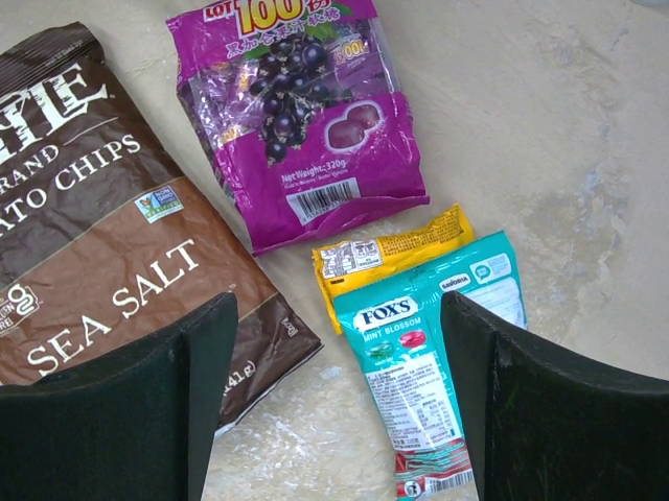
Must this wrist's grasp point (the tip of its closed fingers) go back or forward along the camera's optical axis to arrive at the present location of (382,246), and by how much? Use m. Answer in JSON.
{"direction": "forward", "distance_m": 0.134}

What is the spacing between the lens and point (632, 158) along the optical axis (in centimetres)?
33.6

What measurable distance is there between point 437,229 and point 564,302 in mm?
129

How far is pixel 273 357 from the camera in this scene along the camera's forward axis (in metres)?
0.257

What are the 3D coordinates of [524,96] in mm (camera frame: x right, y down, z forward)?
(148, -129, 329)

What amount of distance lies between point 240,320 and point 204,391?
14.3 cm

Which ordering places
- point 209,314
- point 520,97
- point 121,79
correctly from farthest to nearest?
point 520,97, point 121,79, point 209,314

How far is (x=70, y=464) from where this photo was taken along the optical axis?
0.061 meters

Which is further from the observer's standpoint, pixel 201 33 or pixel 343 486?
pixel 343 486

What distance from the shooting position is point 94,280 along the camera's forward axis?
249mm

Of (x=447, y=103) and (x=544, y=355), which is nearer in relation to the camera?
(x=544, y=355)

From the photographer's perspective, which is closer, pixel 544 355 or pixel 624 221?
pixel 544 355

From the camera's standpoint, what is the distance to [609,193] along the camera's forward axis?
1.093 feet

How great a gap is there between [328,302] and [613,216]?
245 millimetres

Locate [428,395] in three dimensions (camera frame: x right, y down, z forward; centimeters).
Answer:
(5.9, 9.5, 27.9)

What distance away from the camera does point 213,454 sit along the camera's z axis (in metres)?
0.295

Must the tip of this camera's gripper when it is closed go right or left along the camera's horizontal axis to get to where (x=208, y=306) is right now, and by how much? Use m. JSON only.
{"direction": "left", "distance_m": 0.040}

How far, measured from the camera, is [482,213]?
322 mm

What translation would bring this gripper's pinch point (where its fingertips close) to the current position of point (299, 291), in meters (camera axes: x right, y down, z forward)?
(-0.030, 0.011, 0.156)

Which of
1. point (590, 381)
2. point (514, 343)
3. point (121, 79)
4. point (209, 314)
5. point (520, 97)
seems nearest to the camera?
point (590, 381)

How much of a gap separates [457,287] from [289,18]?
0.680 feet

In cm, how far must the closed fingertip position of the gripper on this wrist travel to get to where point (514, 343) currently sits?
7.0

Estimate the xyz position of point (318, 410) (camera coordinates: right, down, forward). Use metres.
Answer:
(-0.017, 0.115, 0.304)

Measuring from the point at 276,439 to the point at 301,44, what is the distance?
270mm

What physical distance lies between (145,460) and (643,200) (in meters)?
0.395

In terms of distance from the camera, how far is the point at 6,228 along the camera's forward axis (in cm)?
24.7

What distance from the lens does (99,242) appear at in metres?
0.250
